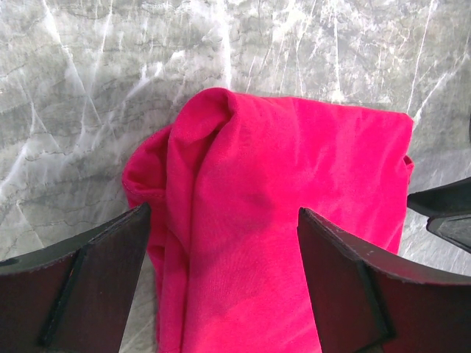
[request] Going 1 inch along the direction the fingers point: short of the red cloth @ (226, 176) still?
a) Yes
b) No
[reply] b
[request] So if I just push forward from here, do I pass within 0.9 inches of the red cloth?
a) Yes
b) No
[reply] a
